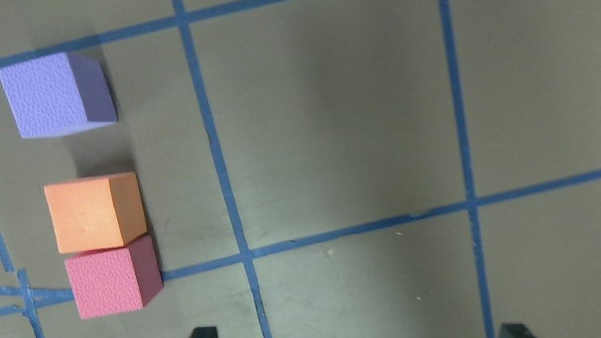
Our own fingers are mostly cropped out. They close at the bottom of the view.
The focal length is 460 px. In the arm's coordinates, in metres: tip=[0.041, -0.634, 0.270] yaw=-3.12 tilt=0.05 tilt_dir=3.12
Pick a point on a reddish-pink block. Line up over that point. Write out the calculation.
Reddish-pink block: pixel (107, 277)
Spot straight below the gripper: (326, 192)
Gap right in the picture ≈ -0.202 m
Gap up in the picture ≈ -0.065 m
Picture right, in the arm's axes = (cos(yaw), sin(yaw)) = (cos(-3.12), sin(-3.12)) = (-1.000, -0.022)
Picture up, in the arm's axes = (-sin(yaw), cos(yaw)) = (0.022, -1.000)
Move = gap right · picture right + gap up · picture up = -0.202 · (-1.000, -0.022) + (-0.065) · (0.022, -1.000) = (0.201, 0.069) m
Goal = tip + move = (0.041, -0.634) + (0.201, 0.069) = (0.242, -0.565) m
Distance to move = √(0.201² + 0.069²) = 0.213 m
Lined up already (within 0.02 m)? 0.213 ≥ 0.02, so no
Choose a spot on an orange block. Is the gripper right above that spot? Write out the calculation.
Orange block: pixel (91, 212)
Spot straight below the gripper: (326, 192)
Gap right in the picture ≈ -0.209 m
Gap up in the picture ≈ -0.004 m
Picture right, in the arm's axes = (cos(yaw), sin(yaw)) = (cos(-3.12), sin(-3.12)) = (-1.000, -0.022)
Picture up, in the arm's axes = (-sin(yaw), cos(yaw)) = (0.022, -1.000)
Move = gap right · picture right + gap up · picture up = -0.209 · (-1.000, -0.022) + (-0.004) · (0.022, -1.000) = (0.209, 0.009) m
Goal = tip + move = (0.041, -0.634) + (0.209, 0.009) = (0.250, -0.625) m
Distance to move = √(0.209² + 0.009²) = 0.209 m
Lined up (within 0.02 m)? 0.209 ≥ 0.02, so no
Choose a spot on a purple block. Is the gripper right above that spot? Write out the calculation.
Purple block: pixel (55, 93)
Spot straight below the gripper: (326, 192)
Gap right in the picture ≈ -0.222 m
Gap up in the picture ≈ 0.097 m
Picture right, in the arm's axes = (cos(yaw), sin(yaw)) = (cos(-3.12), sin(-3.12)) = (-1.000, -0.022)
Picture up, in the arm's axes = (-sin(yaw), cos(yaw)) = (0.022, -1.000)
Move = gap right · picture right + gap up · picture up = -0.222 · (-1.000, -0.022) + 0.097 · (0.022, -1.000) = (0.224, -0.092) m
Goal = tip + move = (0.041, -0.634) + (0.224, -0.092) = (0.265, -0.726) m
Distance to move = √(0.224² + (-0.092)²) = 0.242 m
Lined up (within 0.02 m)? 0.242 ≥ 0.02, so no
